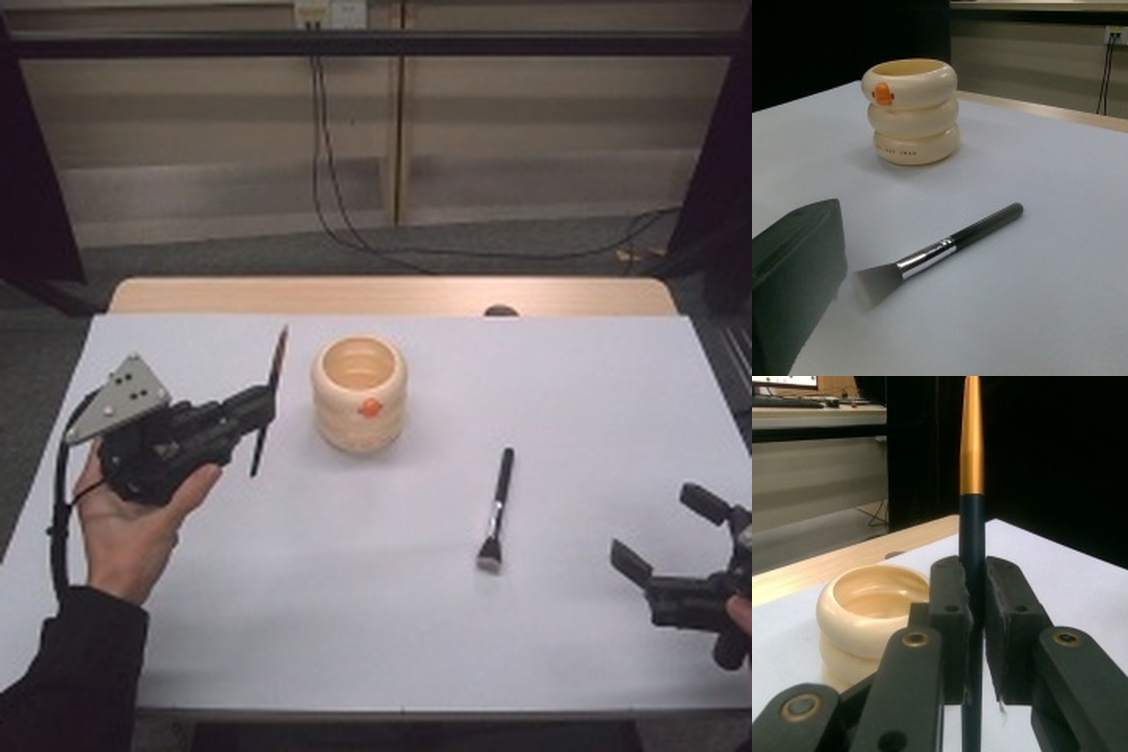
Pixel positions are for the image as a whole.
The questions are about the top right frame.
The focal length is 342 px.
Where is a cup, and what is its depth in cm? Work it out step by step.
Location: (912, 111)
Opposite edges: (868, 114), (957, 109)
Apparent size = √((957 − 868)² + (114 − 109)²) = 89 px
Real size ≈ 9.6 cm
Distance = focal length × real size / apparent size = 342 × 9.6 / 89 = 36.9 cm
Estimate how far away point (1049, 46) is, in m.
1.520
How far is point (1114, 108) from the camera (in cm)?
148.8
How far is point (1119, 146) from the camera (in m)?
0.403
